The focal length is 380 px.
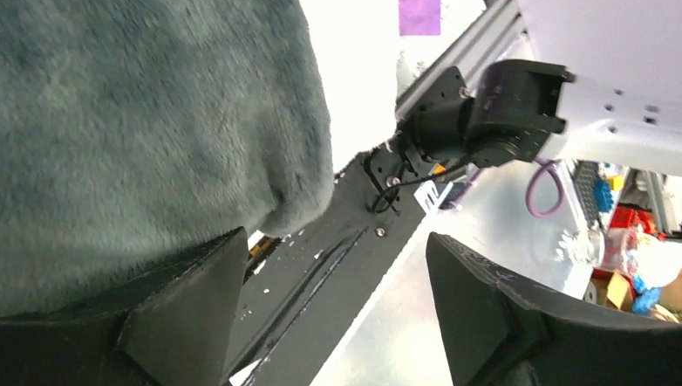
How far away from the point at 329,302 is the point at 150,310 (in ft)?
0.966

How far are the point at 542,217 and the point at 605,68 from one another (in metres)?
0.249

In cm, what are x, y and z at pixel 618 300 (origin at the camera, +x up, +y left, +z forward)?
(-78.2, -201.9, 268.3)

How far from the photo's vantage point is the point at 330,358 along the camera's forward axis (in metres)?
0.358

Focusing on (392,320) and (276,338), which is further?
(392,320)

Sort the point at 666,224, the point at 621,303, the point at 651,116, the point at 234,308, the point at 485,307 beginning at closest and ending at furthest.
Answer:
the point at 485,307, the point at 234,308, the point at 651,116, the point at 666,224, the point at 621,303

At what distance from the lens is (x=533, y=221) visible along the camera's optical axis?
2.038 ft

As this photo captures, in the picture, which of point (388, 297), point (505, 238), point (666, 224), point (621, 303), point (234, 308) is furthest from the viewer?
point (621, 303)

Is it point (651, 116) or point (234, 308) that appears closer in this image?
point (234, 308)

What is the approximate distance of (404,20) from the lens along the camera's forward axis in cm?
41.9

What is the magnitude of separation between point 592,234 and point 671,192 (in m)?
0.527

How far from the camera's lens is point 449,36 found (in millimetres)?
478

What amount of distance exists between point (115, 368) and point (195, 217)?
0.188 feet

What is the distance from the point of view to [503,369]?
0.265 ft

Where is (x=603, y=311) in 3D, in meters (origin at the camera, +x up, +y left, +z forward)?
(-0.024, -0.053, 0.074)

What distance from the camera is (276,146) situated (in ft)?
0.408

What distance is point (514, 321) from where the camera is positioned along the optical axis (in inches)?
2.99

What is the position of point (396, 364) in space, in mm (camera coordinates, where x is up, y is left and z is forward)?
(-192, -62, 418)

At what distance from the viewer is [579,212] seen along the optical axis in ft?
2.405

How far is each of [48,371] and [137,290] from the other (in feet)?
0.110

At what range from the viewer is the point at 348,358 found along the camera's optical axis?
375 mm

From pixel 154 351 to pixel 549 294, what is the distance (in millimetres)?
87

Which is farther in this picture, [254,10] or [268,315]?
[268,315]
